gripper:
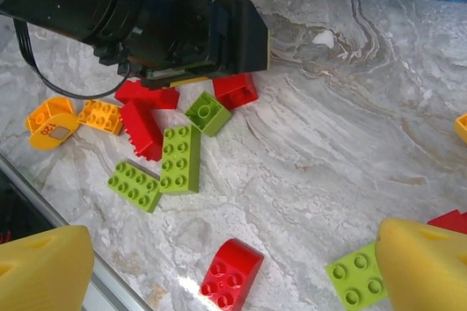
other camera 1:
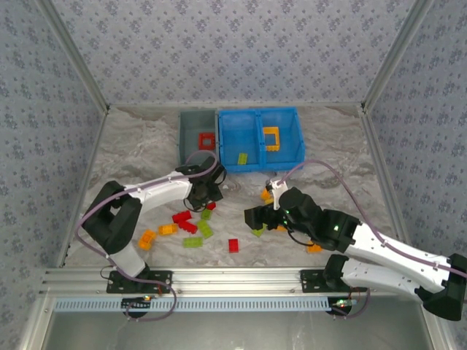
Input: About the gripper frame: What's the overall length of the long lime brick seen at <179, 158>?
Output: 64 mm or so.
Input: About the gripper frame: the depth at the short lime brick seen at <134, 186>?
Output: It's 346 mm away.
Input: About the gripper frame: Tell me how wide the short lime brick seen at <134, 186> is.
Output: I'd put it at 32 mm.
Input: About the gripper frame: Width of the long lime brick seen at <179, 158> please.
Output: Approximately 37 mm.
